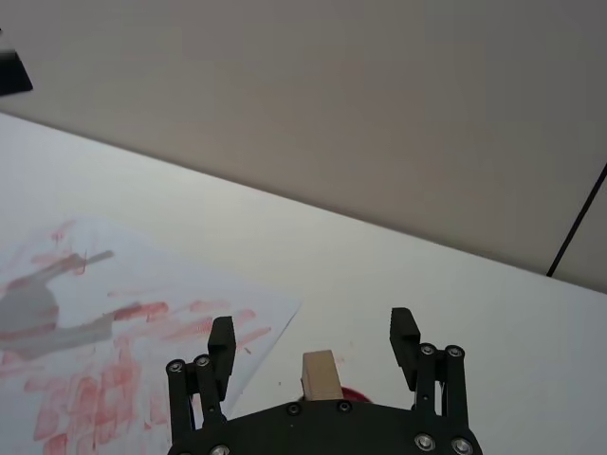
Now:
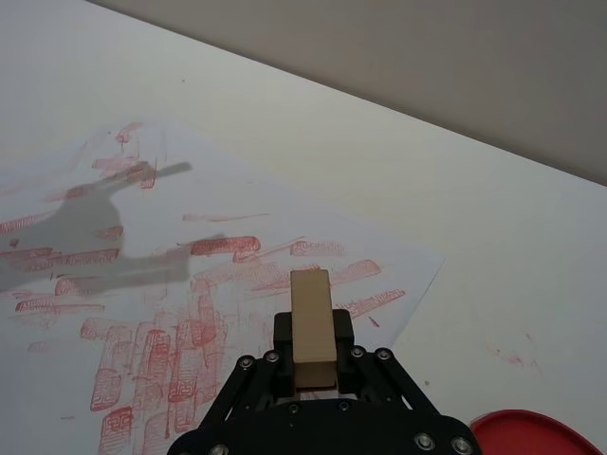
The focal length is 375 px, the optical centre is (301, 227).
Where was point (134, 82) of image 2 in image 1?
[65, 188]
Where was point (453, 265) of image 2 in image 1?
[308, 306]
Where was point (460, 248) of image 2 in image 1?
[314, 293]
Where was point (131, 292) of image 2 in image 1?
[66, 353]
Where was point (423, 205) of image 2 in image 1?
[291, 265]
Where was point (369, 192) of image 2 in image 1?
[252, 260]
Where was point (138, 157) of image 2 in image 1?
[71, 250]
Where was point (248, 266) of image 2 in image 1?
[158, 324]
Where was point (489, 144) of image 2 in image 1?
[344, 215]
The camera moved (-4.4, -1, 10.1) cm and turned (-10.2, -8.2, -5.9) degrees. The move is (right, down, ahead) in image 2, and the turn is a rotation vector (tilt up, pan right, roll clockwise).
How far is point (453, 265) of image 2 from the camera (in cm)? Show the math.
In image 1: (308, 306)
Lens distortion: small
Corrected for the turn = (308, 306) rotated by (10.2, 8.2, 5.9) degrees = (357, 242)
Parallax in x = 357 − 453 = -96 px
Pixels from centre = 357 − 301 = 56 px
Depth = (focal length × move right − pixels from centre × move ahead) ÷ parallax = (375 × (-4.4) − 56 × 10.1) ÷ (-96) = (-1650 − 565.6) ÷ (-96) = -2215.6 ÷ (-96) = 23.1 cm
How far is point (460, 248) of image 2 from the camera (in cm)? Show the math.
In image 1: (314, 293)
Lens distortion: small
Corrected for the turn = (314, 293) rotated by (10.2, 8.2, 5.9) degrees = (364, 230)
Parallax in x = 364 − 460 = -96 px
Pixels from centre = 364 − 301 = 63 px
Depth = (focal length × move right − pixels from centre × move ahead) ÷ parallax = (375 × (-4.4) − 63 × 10.1) ÷ (-96) = (-1650 − 636.3) ÷ (-96) = -2286.3 ÷ (-96) = 23.8 cm
